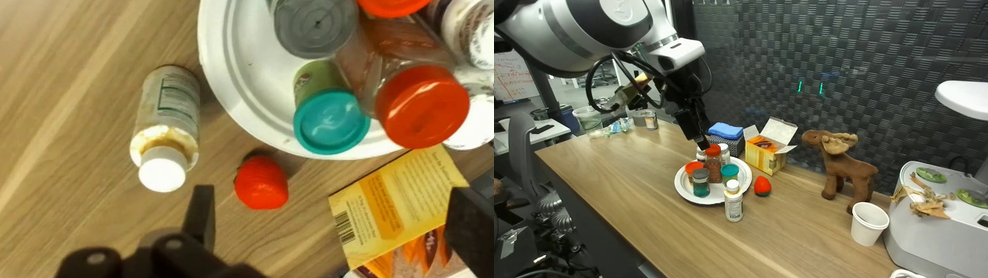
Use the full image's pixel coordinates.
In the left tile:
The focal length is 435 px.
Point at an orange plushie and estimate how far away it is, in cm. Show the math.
Pixel: (261, 183)
Opposite edges: (261, 155), (261, 209)
Size in pixels = 209 - 155 = 54 px
Physical size ≈ 4.3 cm
Depth = focal length · physical size / size in pixels = 435 · 4.3 / 54 = 34.6 cm
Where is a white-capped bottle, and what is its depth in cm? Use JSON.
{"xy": [170, 102], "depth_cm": 27.3}
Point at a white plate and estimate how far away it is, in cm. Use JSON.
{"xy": [239, 64], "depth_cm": 30.2}
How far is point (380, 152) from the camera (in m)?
0.352
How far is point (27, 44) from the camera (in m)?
0.295
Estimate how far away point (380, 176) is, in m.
0.380
